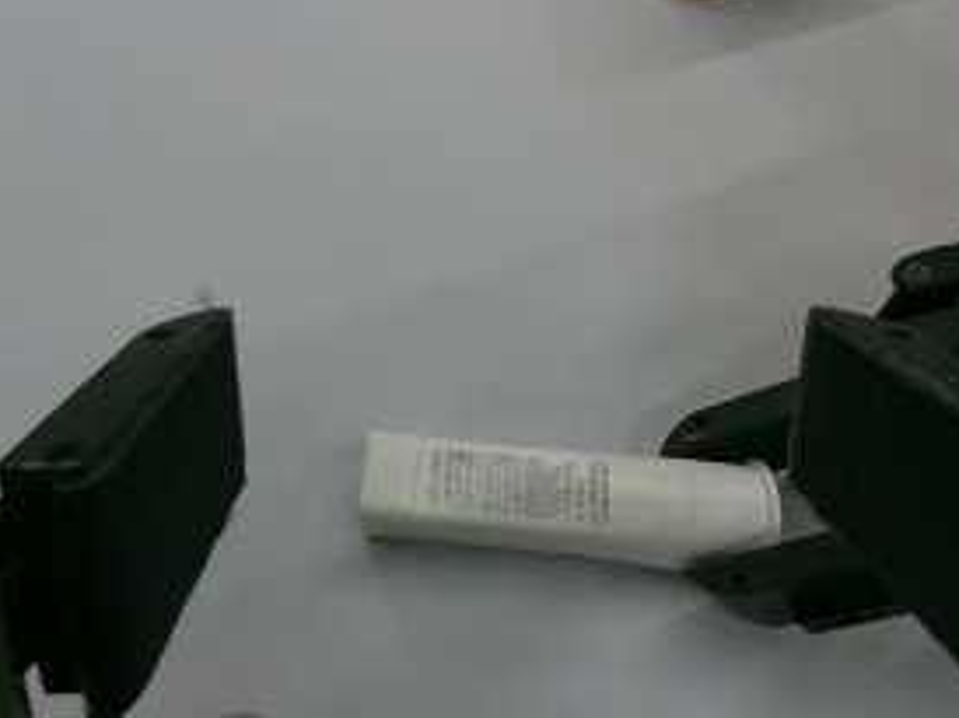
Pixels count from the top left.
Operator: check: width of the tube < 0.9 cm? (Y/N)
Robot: N.
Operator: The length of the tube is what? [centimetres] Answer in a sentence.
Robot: From one end to the other, the tube is roughly 8.8 cm.
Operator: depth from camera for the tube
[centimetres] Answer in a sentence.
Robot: Looking through the camera, the tube is about 16.0 cm away.
